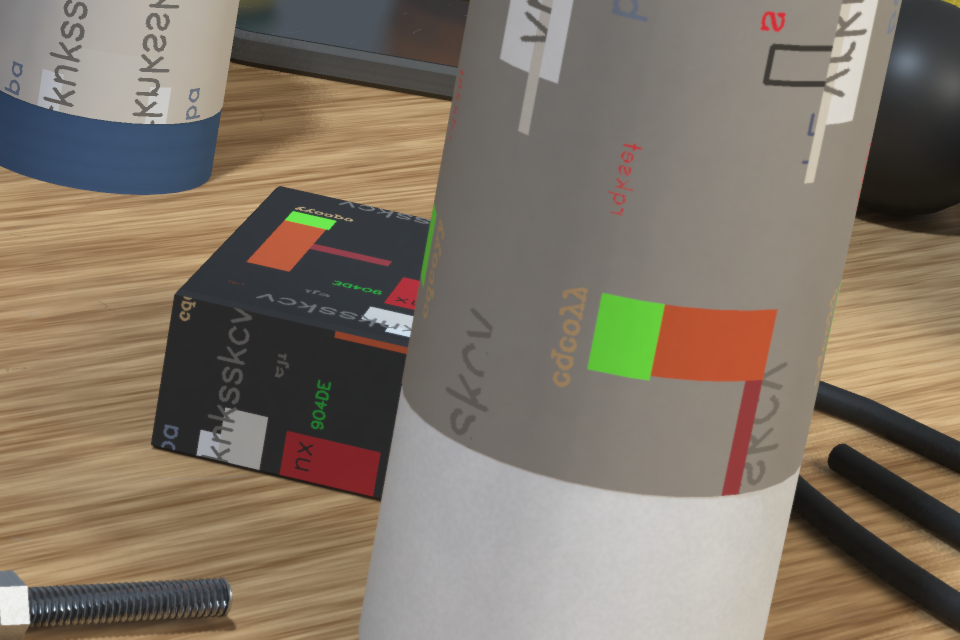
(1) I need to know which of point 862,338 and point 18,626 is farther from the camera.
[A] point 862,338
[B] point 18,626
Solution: [A] point 862,338
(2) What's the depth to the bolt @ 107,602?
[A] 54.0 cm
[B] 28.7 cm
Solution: [A] 54.0 cm
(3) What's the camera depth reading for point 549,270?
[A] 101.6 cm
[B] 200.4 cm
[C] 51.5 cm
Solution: [C] 51.5 cm
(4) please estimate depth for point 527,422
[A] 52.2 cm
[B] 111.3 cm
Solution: [A] 52.2 cm
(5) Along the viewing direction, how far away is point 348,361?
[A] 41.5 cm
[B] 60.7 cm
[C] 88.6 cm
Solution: [B] 60.7 cm
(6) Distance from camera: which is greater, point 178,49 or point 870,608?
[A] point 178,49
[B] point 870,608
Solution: [A] point 178,49
